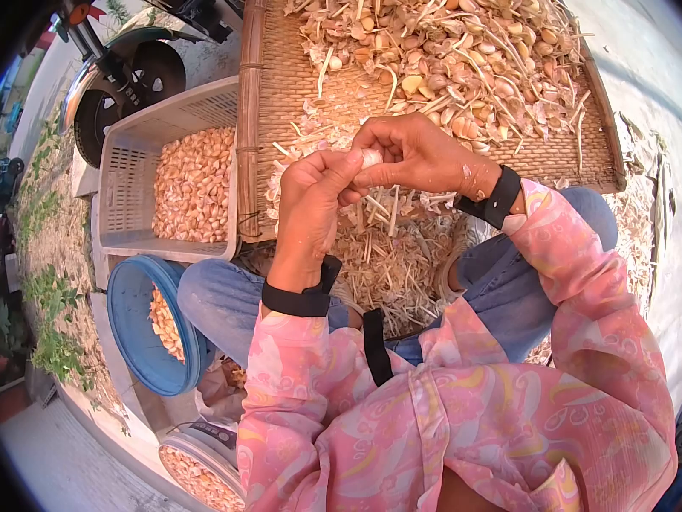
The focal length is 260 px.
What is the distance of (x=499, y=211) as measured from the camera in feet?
0.662

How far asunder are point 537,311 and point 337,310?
0.390 meters

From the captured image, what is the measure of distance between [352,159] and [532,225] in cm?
18.0

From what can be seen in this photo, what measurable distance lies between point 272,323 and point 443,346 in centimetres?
21.0

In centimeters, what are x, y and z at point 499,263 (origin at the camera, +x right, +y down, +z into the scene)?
(22.7, 1.0, 32.8)

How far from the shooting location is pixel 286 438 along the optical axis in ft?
0.665

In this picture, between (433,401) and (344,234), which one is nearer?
(433,401)

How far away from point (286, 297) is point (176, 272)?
333 mm

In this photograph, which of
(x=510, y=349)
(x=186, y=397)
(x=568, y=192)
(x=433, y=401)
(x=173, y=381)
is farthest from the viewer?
(x=186, y=397)

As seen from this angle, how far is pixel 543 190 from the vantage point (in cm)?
19.6

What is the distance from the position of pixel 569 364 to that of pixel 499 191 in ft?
0.699

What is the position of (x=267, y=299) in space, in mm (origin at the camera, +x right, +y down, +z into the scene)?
(-70, 41, 240)

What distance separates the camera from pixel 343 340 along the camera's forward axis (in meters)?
0.381

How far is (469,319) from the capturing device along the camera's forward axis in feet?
1.043

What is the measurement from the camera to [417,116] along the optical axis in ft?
0.650

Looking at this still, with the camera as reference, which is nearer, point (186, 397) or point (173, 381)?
point (173, 381)

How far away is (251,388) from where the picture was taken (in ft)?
0.831

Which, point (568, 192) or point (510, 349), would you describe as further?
point (510, 349)

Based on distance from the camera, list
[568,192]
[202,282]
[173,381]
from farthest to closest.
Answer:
1. [173,381]
2. [202,282]
3. [568,192]

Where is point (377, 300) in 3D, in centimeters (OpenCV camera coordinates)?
(9.4, 11.4, 66.2)

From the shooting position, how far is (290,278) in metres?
0.231

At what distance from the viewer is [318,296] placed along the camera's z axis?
0.254 m

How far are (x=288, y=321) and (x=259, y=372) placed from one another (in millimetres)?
72
